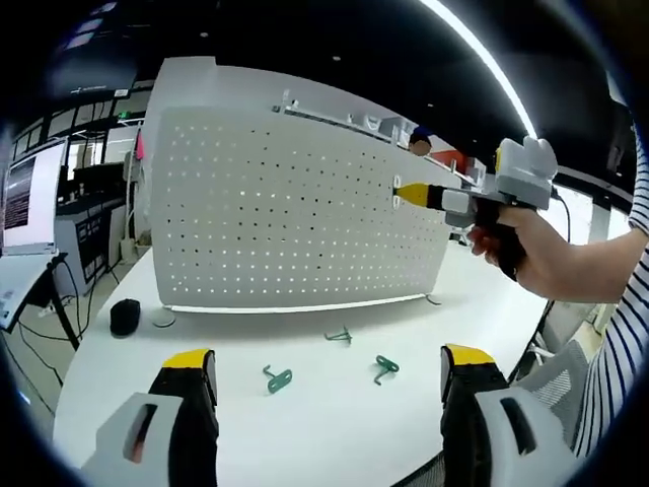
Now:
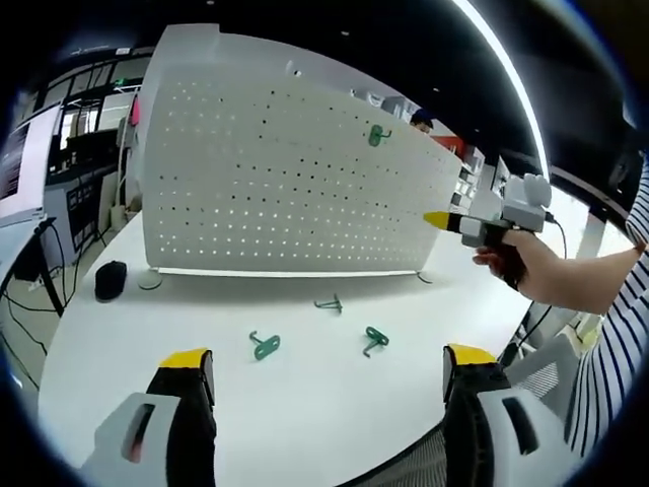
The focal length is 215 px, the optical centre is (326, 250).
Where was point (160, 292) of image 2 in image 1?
[174, 330]
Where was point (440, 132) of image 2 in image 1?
[439, 148]
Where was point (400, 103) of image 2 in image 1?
[397, 124]
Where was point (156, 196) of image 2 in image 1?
[165, 238]
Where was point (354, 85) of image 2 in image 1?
[351, 110]
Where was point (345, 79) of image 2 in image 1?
[341, 105]
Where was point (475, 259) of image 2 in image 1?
moved
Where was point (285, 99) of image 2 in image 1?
[282, 138]
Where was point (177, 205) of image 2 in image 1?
[186, 247]
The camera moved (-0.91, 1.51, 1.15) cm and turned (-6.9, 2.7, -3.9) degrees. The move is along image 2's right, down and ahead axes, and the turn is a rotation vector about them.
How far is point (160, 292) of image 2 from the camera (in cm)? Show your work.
Match in image 1: (174, 330)
Lens distortion: too large to triangulate
Depth by eye ≈ 27.8 cm
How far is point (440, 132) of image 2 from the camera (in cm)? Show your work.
Match in image 1: (439, 148)
Lens distortion: too large to triangulate
Depth by eye ≈ 331.9 cm
